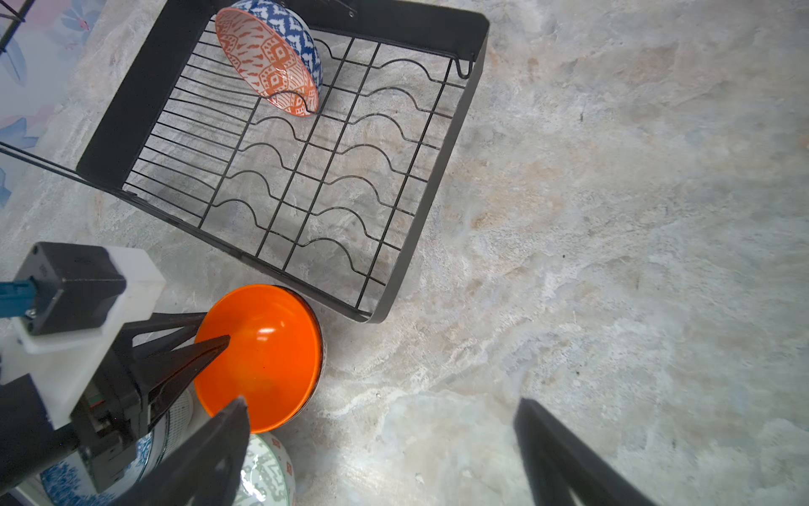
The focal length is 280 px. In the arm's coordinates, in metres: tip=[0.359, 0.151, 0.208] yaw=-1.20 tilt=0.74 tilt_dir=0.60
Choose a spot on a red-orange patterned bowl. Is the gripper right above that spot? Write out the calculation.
Red-orange patterned bowl: at (266, 61)
Where the gripper would land: (421, 359)
Error right in the image: about -0.168 m
Error up in the image: about 0.322 m
Image right, in the arm's axes = (cos(yaw), sin(yaw)) = (cos(-1.20), sin(-1.20)) = (0.362, -0.932)
Image up, in the arm's axes = (-sin(yaw), cos(yaw)) = (0.932, 0.362)
Move = error right * image right + error up * image up = -0.168 * (0.362, -0.932) + 0.322 * (0.932, 0.362) = (0.239, 0.273) m
Target = tip + move = (0.359, 0.151) + (0.239, 0.273) = (0.598, 0.424) m
Length of the move = sqrt(0.239^2 + 0.273^2) = 0.363 m
Lined up (within 0.02 m)? 0.363 >= 0.02, so no
